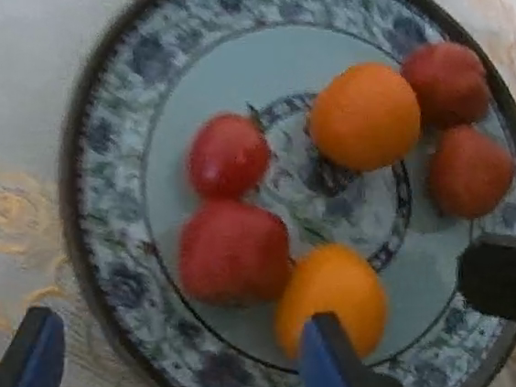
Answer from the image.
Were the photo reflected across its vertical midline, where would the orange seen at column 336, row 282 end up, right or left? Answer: left
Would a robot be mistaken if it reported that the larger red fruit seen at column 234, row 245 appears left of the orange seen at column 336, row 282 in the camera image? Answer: no
